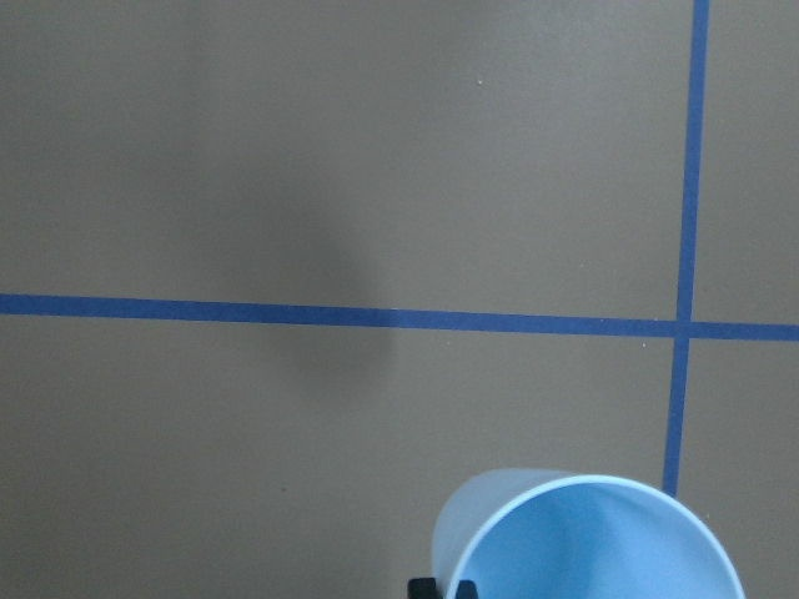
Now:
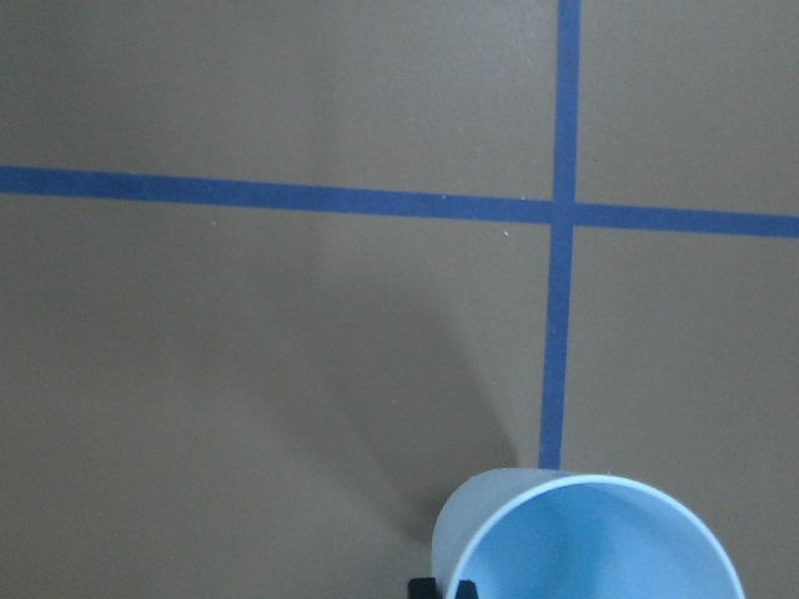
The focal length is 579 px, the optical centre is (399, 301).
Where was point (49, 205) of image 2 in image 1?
[340, 331]
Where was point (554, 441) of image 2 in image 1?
[671, 489]
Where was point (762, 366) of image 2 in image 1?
out of view
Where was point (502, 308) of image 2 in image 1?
[638, 397]
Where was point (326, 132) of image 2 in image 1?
[523, 277]
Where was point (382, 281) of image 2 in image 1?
[558, 379]
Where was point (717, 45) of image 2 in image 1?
[792, 205]
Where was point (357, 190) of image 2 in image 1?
[543, 316]
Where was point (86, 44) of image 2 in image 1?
[367, 220]
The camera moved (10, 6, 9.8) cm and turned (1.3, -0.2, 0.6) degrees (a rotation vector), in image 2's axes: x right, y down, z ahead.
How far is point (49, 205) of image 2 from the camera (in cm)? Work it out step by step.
Match in image 1: (340, 331)
Lens distortion: small
With the camera's turn undone = (340, 331) rotated by (-1.3, 0.2, -0.6) degrees = (342, 345)
Shift in x = 342 - 49 = 293 px
Pixels from centre = 342 - 399 = -57 px
Depth = (focal length * move right - pixels from centre * move ahead) / shift = (579 * 10 - (-57) * 9.8) / 293 = (5790 - (-558.6)) / 293 = 6348.6 / 293 = 21.7 cm
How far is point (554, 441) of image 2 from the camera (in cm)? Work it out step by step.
Match in image 1: (671, 489)
Lens distortion: small
With the camera's turn undone = (671, 489) rotated by (-1.3, 0.2, -0.6) degrees = (678, 501)
Shift in x = 678 - 554 = 124 px
Pixels from centre = 678 - 399 = 279 px
Depth = (focal length * move right - pixels from centre * move ahead) / shift = (579 * 10 - 279 * 9.8) / 124 = (5790 - 2734.2) / 124 = 3055.8 / 124 = 24.6 cm
